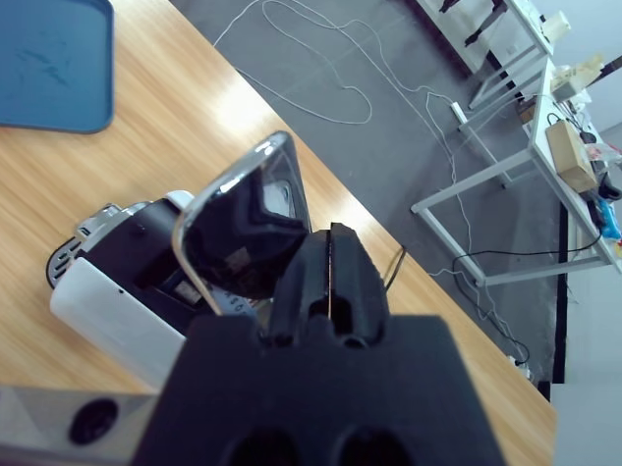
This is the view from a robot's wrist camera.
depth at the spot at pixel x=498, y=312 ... 6 feet
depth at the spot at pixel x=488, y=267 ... 7 feet
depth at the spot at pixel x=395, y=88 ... 8 feet
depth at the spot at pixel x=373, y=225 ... 2 feet
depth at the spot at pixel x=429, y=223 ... 6 feet
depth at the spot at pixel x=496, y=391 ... 2 feet
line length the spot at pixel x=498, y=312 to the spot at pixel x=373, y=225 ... 6 feet
